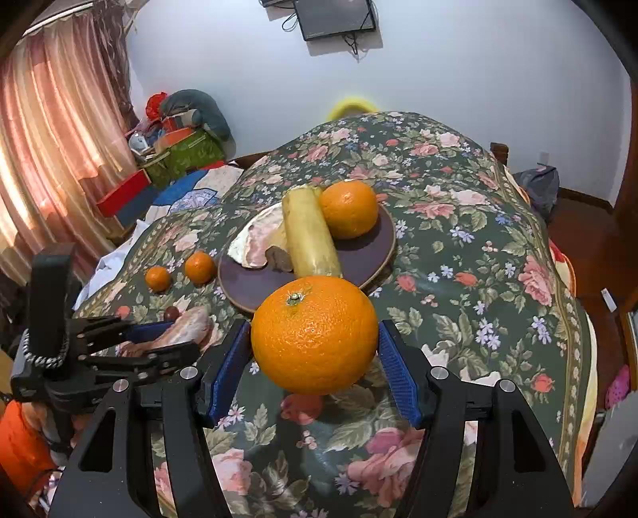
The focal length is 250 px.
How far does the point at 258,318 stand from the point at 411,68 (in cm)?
146.0

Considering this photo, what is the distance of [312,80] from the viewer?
114.7 centimetres

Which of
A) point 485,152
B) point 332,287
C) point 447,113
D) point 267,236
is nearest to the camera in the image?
point 332,287

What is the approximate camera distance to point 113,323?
0.18 m

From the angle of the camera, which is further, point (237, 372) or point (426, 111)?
point (426, 111)

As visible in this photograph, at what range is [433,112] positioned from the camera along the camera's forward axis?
42.42 inches

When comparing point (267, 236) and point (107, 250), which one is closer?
point (267, 236)

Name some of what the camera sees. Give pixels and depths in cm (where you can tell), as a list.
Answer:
- grey cushion (199, 106): 128.0 cm
- wall-mounted screen (335, 17)
- floral tablecloth (458, 247): 22.1 cm

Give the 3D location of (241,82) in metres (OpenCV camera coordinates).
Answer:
(-0.452, -1.180, 1.231)

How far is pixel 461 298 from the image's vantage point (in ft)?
0.60

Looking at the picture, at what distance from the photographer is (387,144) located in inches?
19.36

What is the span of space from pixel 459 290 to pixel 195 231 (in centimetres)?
35.8

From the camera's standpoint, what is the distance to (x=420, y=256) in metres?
0.22

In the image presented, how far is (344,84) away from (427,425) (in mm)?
1517

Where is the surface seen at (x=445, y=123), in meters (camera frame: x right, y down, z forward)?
(0.766, -0.807, 1.095)

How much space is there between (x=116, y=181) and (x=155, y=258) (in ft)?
5.22

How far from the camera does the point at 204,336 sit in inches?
8.31

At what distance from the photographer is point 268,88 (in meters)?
1.24
